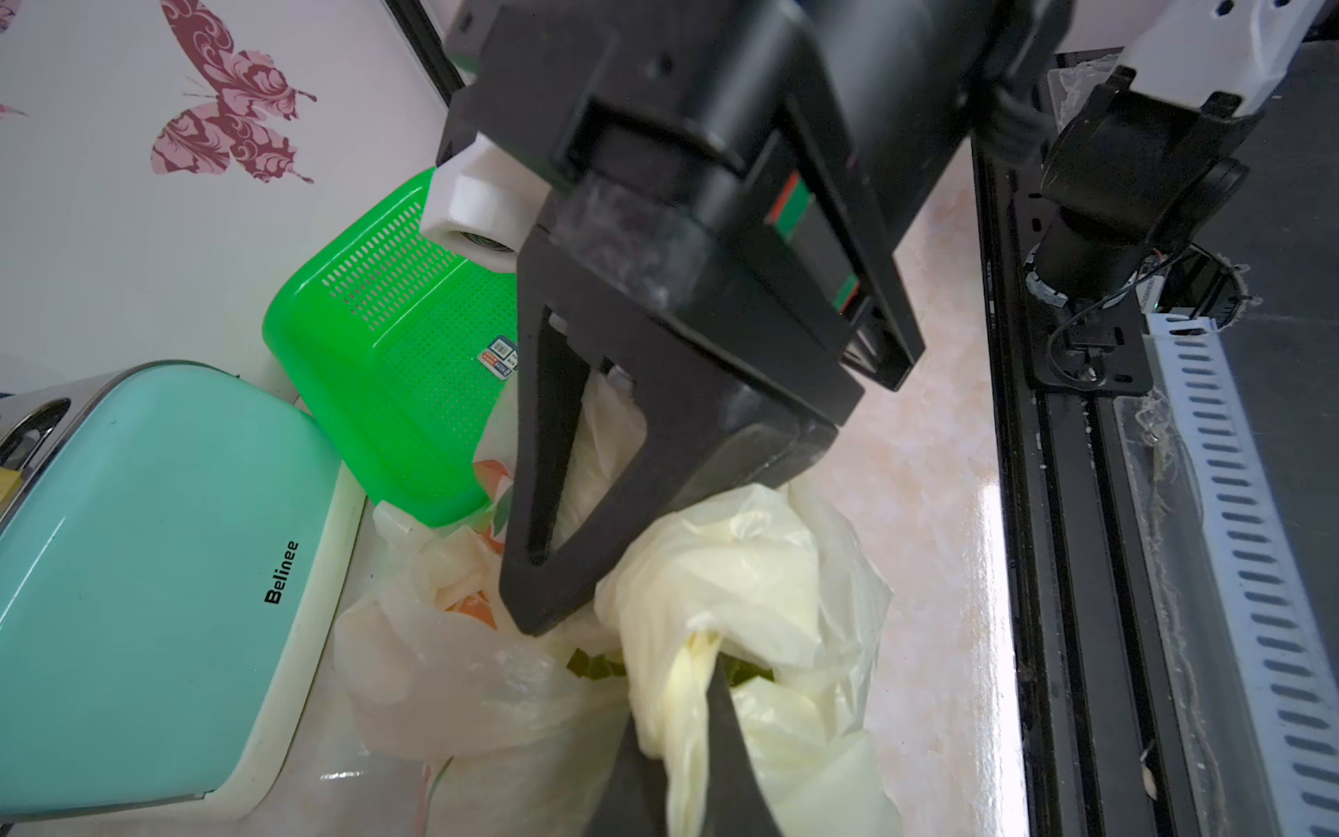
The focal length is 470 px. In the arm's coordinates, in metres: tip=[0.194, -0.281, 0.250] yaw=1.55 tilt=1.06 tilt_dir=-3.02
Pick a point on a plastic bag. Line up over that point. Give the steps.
Plastic bag: at (761, 564)
Spot straight below the gripper: (674, 666)
Offset right in the image ~ 0.021 m
Offset up in the image ~ 0.012 m
Image right, in the arm's axes = (cos(yaw), sin(yaw)) = (cos(1.55), sin(1.55)) = (0.021, 1.000)
Image up, in the arm's axes = (-sin(yaw), cos(yaw)) = (-1.000, 0.021)
Move = offset right * image right + offset up * image up = 0.021 * (0.021, 1.000) + 0.012 * (-1.000, 0.021) = (-0.012, 0.021) m
New position = tip + move = (0.194, -0.281) + (-0.012, 0.021) = (0.182, -0.260) m
Length of the move = sqrt((-0.012)**2 + 0.021**2) = 0.024 m
Lined up to begin with (within 0.02 m)? 0.024 >= 0.02, so no
